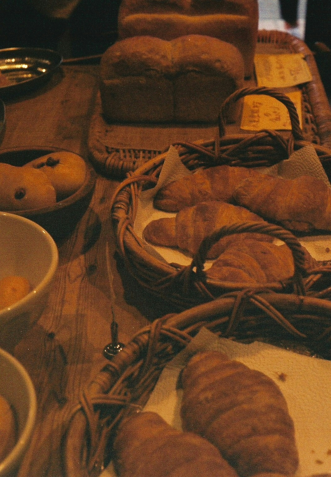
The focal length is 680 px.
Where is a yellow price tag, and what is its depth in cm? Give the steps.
Position in the image: (268, 112)
Edge pixels: (241, 116), (301, 108)
Apparent size = √((301 - 241)² + (116 - 108)²) = 61 px
Physical size ≈ 8.6 cm
Distance = focal length · physical size / apparent size = 680 · 8.6 / 61 = 95.9 cm
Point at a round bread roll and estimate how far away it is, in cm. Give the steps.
Position in the image: (62, 171)
Edge pixels: (35, 159), (82, 182)
Apparent size = √((82 - 35)² + (182 - 159)²) = 52 px
Physical size ≈ 5.5 cm
Distance = focal length · physical size / apparent size = 680 · 5.5 / 52 = 71.9 cm
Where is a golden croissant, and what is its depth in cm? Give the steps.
Position in the image: (200, 227)
Edge pixels: (143, 234), (262, 219)
Apparent size = √((262 - 143)² + (234 - 219)²) = 120 px
Physical size ≈ 12.3 cm
Distance = focal length · physical size / apparent size = 680 · 12.3 / 120 = 69.7 cm
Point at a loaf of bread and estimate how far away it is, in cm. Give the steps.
Position in the image: (170, 79)
Edge pixels: (100, 85), (243, 73)
Apparent size = √((243 - 100)² + (85 - 73)²) = 144 px
Physical size ≈ 20.3 cm
Distance = focal length · physical size / apparent size = 680 · 20.3 / 144 = 95.9 cm
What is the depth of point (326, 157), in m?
0.750
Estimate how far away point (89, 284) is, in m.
0.682
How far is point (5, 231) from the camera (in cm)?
59.9
